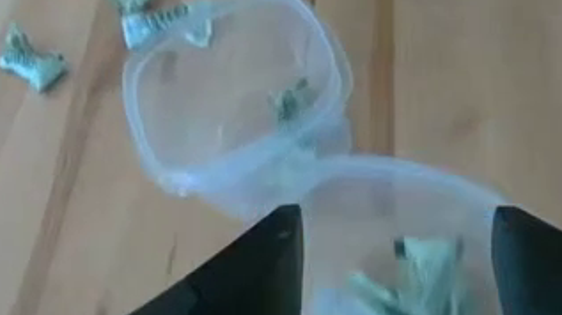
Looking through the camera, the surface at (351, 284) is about 22 cm away.
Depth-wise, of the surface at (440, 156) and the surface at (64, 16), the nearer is the surface at (440, 156).
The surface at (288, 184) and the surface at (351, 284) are 5 cm apart.
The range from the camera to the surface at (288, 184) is 24 cm.
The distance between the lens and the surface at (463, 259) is 22 cm.
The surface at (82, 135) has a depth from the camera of 32 cm.
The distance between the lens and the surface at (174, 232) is 27 cm.
